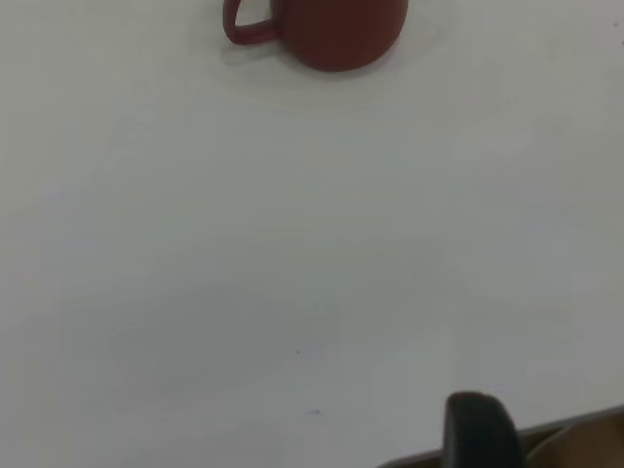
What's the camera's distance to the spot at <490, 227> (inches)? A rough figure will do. 19
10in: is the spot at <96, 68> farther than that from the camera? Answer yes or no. yes
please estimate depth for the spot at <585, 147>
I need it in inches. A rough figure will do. 20
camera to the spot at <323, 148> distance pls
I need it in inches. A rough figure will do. 20
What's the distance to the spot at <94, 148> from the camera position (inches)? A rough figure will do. 20
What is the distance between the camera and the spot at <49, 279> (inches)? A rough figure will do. 18
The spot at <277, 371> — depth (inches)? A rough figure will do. 17
